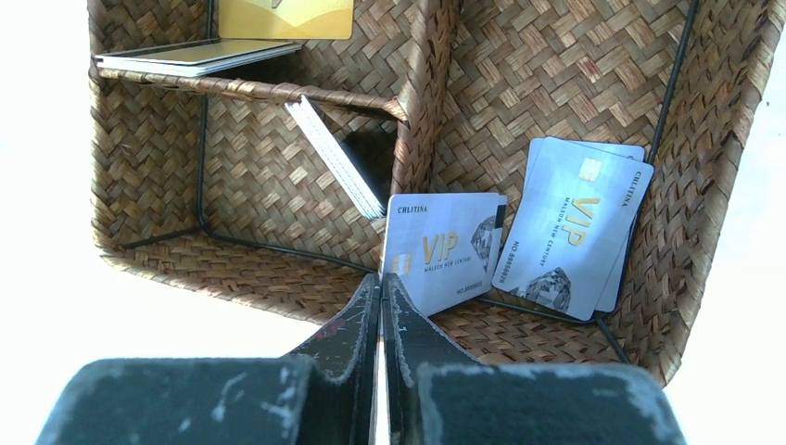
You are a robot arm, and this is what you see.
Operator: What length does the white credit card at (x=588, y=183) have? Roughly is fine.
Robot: Around 9 cm long.
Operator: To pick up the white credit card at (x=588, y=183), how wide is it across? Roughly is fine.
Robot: I'd say 5 cm.
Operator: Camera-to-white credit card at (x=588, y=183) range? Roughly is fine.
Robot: I'd estimate 21 cm.
